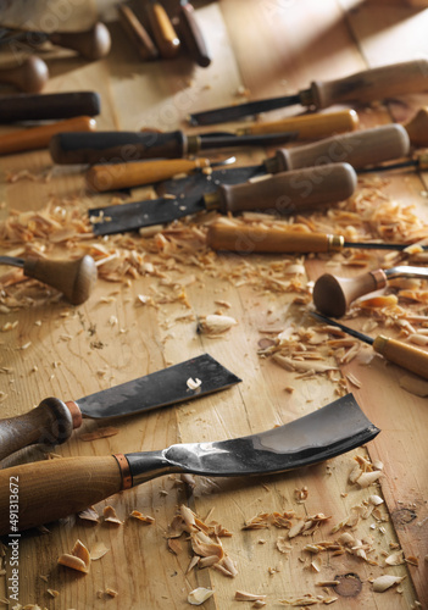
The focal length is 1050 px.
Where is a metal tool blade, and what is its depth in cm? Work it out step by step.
Position in the image: (267, 445)
Edges: (131, 472), (374, 426)
Size in pixels = sqrt((374 - 131)^2 + (472 - 426)^2) = 247 px
Actual size: about 17.1 cm
Depth = focal length * actual size / size in pixels = 1050 * 17.1 / 247 = 72.7 cm
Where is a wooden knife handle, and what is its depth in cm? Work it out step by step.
Position in the image: (290, 190)
Edges: (206, 197), (356, 179)
Size in pixels = sqrt((356 - 206)^2 + (197 - 179)^2) = 151 px
Actual size: about 13.2 cm
Depth = focal length * actual size / size in pixels = 1050 * 13.2 / 151 = 91.8 cm
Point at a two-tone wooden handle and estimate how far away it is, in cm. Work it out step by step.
Position in the image: (346, 149)
Edges: (266, 162), (409, 140)
Size in pixels = sqrt((409 - 266)^2 + (162 - 140)^2) = 145 px
Actual size: about 13.1 cm
Depth = focal length * actual size / size in pixels = 1050 * 13.1 / 145 = 94.9 cm
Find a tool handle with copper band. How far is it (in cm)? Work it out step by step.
Position in the image: (344, 290)
Edges: (313, 301), (385, 276)
Size in pixels = sqrt((385 - 313)^2 + (301 - 276)^2) = 76 px
Actual size: about 6.0 cm
Depth = focal length * actual size / size in pixels = 1050 * 6.0 / 76 = 82.9 cm
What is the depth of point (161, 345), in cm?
82.1
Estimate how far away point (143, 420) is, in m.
0.76
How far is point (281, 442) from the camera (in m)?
0.73
